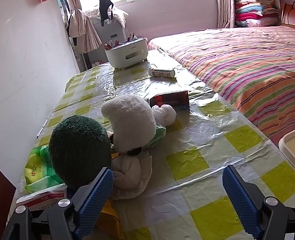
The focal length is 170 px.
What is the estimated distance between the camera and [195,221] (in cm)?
17.5

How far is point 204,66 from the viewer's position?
616 mm

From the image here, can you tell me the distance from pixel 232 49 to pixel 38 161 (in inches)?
34.60

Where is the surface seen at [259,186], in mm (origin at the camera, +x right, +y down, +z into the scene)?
(151, 92, 181)

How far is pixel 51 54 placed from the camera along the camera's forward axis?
1.057 meters

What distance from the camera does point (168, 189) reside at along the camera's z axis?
22.7 centimetres

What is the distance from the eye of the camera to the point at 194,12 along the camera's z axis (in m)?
2.411

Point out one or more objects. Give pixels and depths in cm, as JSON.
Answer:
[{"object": "white-and-red packet", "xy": [44, 196], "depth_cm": 20.5}, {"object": "checked tablecloth", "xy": [195, 224], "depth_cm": 17.1}, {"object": "white organiser", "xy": [128, 55], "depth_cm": 76.8}, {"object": "crumpled white wad", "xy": [166, 113], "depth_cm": 31.8}, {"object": "small white box", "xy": [162, 72], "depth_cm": 58.1}, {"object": "yellow wrapper", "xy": [110, 219], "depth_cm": 18.0}]

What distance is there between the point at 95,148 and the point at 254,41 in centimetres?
112.7

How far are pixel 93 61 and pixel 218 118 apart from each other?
86.21 inches

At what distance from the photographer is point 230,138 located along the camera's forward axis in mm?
272

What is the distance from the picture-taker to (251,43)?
2.589ft

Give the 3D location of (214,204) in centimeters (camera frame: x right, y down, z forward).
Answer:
(8.3, 10.9, 18.7)

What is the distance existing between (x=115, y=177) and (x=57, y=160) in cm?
8.5

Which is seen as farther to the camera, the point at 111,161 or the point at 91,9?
the point at 91,9

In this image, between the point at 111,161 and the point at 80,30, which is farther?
the point at 80,30

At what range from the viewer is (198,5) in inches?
92.32

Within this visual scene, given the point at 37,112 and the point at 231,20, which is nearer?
the point at 37,112
